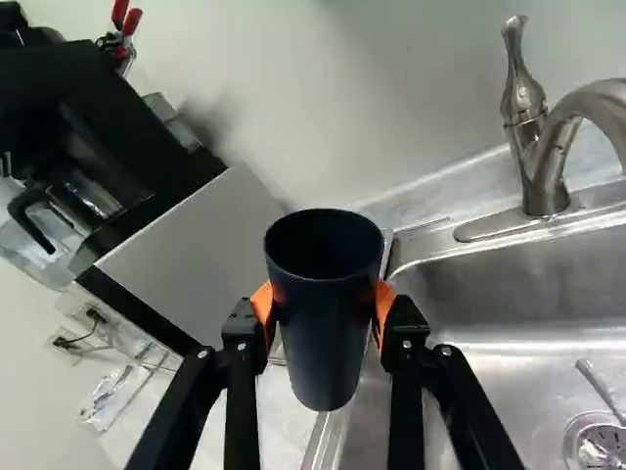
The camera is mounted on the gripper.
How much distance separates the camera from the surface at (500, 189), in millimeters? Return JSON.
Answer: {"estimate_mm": 426}
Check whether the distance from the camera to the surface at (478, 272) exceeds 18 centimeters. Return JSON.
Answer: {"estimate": true}
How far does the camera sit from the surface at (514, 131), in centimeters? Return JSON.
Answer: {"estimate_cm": 29.7}
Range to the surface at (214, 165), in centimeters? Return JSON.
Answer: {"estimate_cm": 51.3}
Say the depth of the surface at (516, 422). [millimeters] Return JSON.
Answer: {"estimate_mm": 350}
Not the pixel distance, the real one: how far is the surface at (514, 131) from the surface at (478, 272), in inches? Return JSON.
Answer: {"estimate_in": 8.7}
